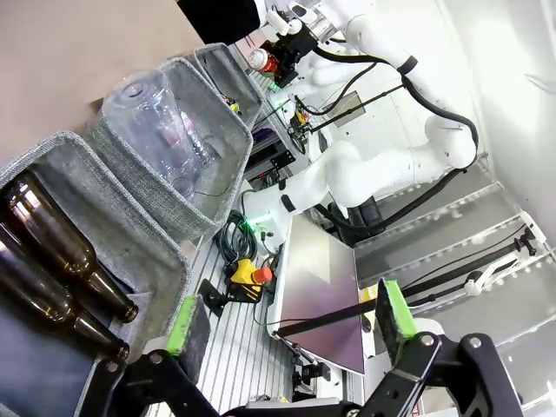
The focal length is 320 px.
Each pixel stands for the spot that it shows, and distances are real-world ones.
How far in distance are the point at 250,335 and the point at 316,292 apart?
0.318 m

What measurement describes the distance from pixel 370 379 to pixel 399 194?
9.033ft

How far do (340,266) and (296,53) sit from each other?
82.0 centimetres

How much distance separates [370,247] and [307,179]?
2.589 meters

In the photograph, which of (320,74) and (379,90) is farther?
(379,90)

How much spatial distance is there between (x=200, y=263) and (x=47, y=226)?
1.618ft

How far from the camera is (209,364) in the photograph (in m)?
0.594

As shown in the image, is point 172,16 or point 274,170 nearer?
point 172,16

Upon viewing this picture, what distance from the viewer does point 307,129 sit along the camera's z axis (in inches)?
87.19

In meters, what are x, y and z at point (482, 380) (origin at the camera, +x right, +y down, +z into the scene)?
(0.058, 0.048, 0.067)

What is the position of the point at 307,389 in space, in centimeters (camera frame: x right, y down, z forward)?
(7.9, 48.4, 77.0)

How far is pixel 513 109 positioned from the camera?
6.314ft

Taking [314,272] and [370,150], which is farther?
[370,150]

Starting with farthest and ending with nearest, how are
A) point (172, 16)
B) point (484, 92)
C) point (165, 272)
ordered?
point (484, 92) > point (172, 16) > point (165, 272)

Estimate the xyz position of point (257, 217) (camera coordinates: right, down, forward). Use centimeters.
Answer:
(-6.1, 1.3, 93.7)

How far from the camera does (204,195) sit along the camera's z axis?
1.716ft

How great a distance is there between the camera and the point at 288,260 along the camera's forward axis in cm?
101.6

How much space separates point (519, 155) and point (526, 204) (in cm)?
52.9

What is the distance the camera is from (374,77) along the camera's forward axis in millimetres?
2535

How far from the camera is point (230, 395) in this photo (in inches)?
23.50

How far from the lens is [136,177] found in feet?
1.138

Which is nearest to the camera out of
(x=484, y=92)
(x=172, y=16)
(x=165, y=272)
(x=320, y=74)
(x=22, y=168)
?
(x=22, y=168)

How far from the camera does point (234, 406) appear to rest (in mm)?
588
